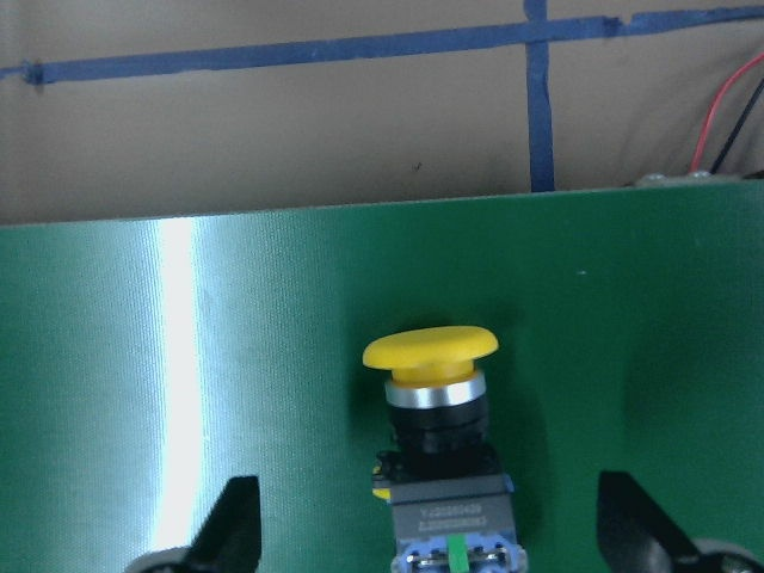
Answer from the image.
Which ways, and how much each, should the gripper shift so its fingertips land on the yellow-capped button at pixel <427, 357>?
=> Right 0.1 centimetres, up 3.6 centimetres and forward 0.8 centimetres.
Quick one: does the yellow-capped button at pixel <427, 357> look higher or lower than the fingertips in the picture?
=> Higher.
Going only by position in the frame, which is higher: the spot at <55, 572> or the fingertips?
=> The fingertips.
